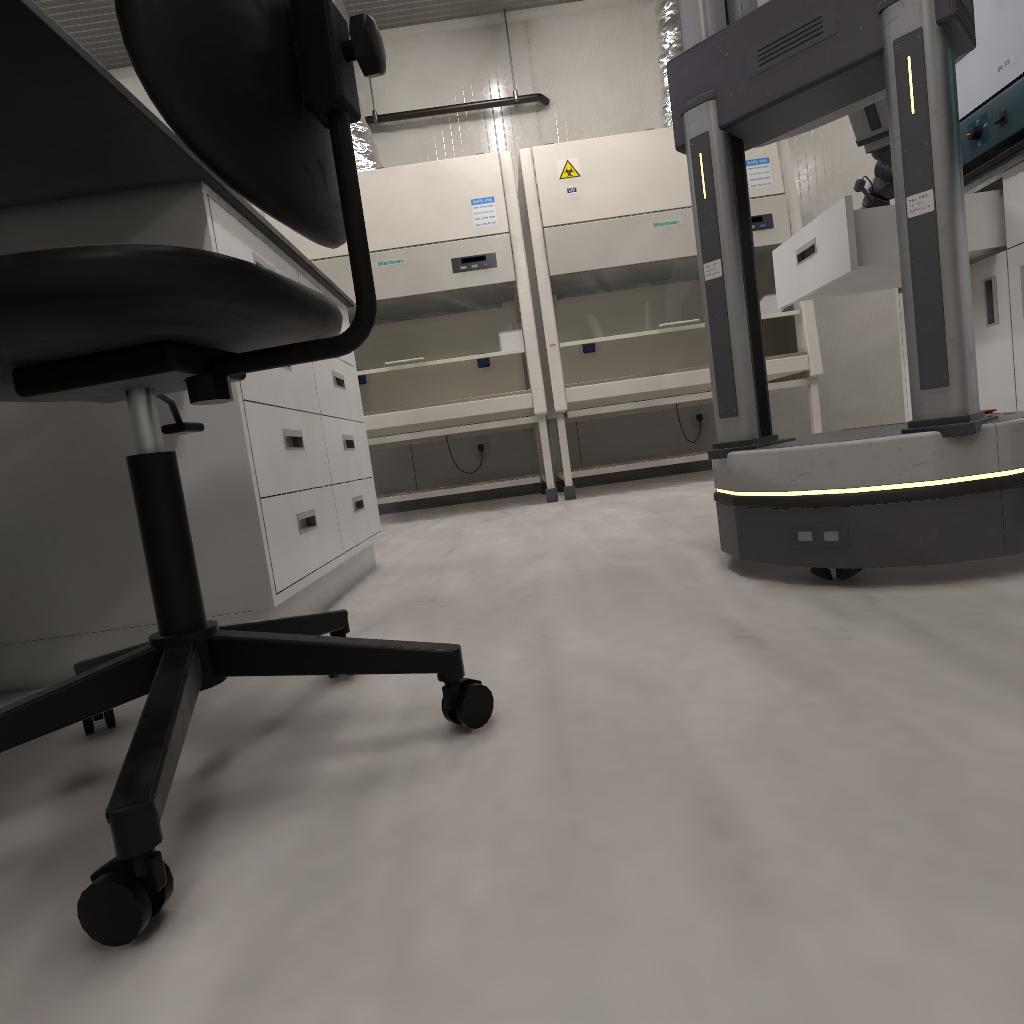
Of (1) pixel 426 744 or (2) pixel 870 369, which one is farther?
(2) pixel 870 369

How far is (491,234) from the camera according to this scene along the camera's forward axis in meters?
3.519

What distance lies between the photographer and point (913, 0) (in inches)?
38.80

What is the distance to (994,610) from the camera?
91.4 centimetres

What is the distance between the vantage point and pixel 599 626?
110.0 centimetres

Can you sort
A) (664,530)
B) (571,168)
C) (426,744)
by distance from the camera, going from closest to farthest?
(426,744)
(664,530)
(571,168)

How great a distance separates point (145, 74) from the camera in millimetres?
496

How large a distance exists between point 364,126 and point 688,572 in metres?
3.617

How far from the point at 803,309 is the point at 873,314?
49.03 inches

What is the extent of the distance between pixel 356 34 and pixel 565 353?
12.070 ft

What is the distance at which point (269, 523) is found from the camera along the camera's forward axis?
3.939ft

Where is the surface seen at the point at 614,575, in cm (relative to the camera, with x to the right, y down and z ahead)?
(23.2, 14.4, 148.8)

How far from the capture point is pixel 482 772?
650mm

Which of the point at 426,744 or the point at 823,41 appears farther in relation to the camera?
the point at 823,41

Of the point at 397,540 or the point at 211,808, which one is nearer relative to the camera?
the point at 211,808

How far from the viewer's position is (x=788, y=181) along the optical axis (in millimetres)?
3509

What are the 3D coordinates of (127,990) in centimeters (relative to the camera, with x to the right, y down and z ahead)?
(-24.8, 30.8, 42.4)

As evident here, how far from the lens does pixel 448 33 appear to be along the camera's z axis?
4.206 metres

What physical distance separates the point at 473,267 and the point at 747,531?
2.683 m

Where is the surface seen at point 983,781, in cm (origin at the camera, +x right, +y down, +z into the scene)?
(37.4, 21.4, 52.2)

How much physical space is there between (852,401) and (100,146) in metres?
4.511

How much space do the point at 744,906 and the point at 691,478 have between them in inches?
144.48

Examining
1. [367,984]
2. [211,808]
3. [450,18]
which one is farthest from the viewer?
[450,18]
